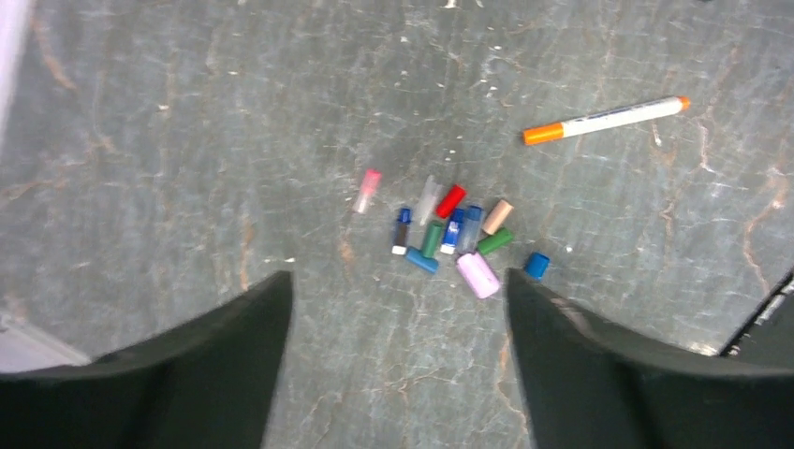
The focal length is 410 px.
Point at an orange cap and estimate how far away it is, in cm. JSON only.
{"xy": [547, 133], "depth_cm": 32.5}
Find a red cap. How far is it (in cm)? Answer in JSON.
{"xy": [456, 194], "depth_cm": 34.7}
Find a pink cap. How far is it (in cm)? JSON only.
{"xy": [475, 270], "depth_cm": 35.0}
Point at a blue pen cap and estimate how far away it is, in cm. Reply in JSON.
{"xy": [538, 261], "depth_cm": 34.4}
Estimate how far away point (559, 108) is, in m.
0.33
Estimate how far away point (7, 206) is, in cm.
42.5
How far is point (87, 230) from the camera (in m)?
0.42
